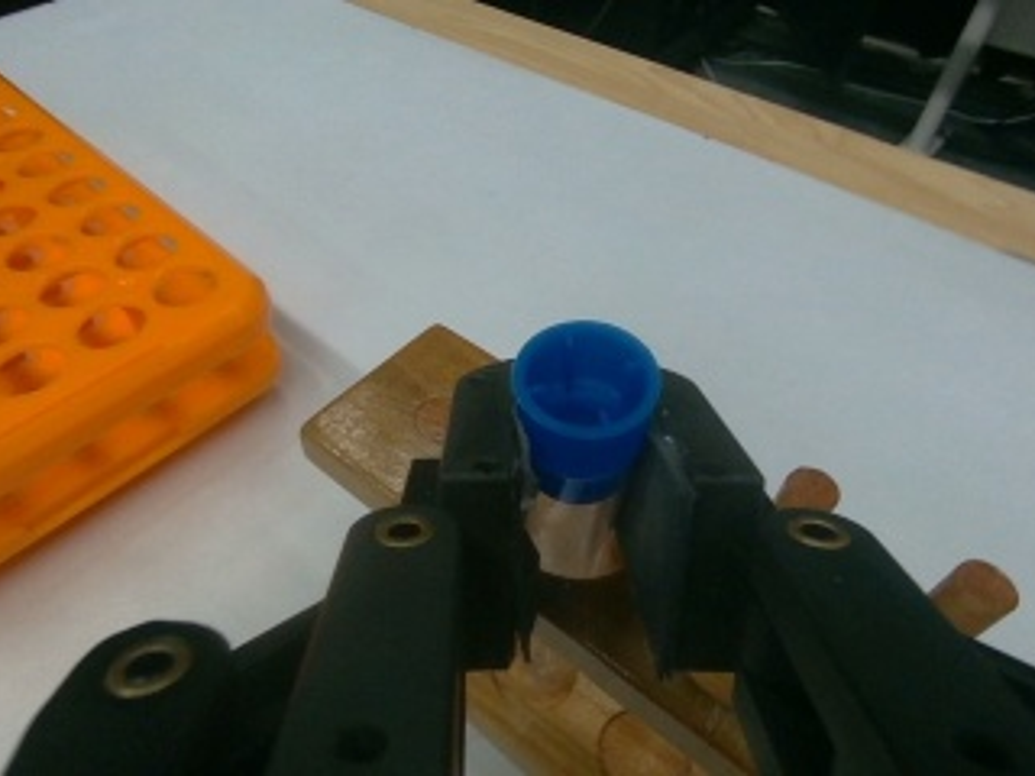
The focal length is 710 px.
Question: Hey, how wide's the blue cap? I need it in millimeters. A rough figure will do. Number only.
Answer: 16

